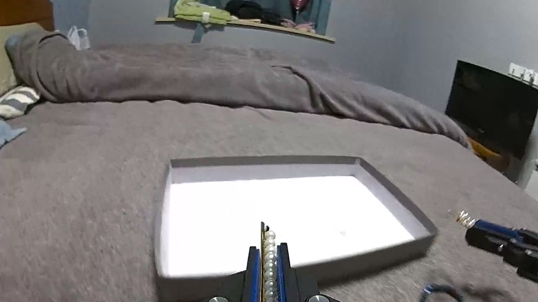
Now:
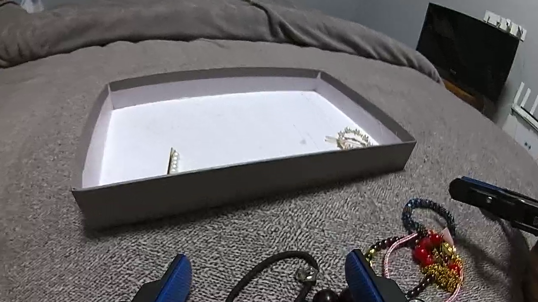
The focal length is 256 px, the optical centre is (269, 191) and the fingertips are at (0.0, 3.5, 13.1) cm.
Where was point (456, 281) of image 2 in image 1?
out of view
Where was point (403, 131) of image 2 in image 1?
[427, 222]
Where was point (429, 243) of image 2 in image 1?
out of view
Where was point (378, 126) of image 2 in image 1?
[407, 215]
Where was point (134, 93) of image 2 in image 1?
[192, 171]
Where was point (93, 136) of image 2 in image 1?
[162, 216]
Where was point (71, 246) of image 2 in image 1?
out of view
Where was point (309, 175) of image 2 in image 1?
[347, 269]
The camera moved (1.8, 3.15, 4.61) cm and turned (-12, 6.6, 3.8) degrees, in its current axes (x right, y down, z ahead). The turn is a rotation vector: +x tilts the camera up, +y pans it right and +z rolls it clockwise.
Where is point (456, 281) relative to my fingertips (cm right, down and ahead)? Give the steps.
Match in image 1: out of view, so can't triangulate
Depth ≈ 13.2 cm
Right of the camera ≈ 12.8 cm
Down from the camera ≈ 6.2 cm
From the fingertips = (right, down, depth) − fingertips = (12.8, 6.2, 13.2) − (0.0, 3.5, 13.1) = (12.8, 2.7, 0.1) cm
Between the fingers? no
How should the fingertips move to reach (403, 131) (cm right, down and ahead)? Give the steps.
Match in image 1: (427, 222)
Lens distortion: too large to triangulate
Depth ≈ 24.0 cm
Right of the camera ≈ 14.2 cm
Down from the camera ≈ -6.4 cm
From the fingertips = (right, down, depth) − fingertips = (14.2, -6.4, 24.0) − (0.0, 3.5, 13.1) = (14.2, -9.9, 10.9) cm
Between the fingers? no
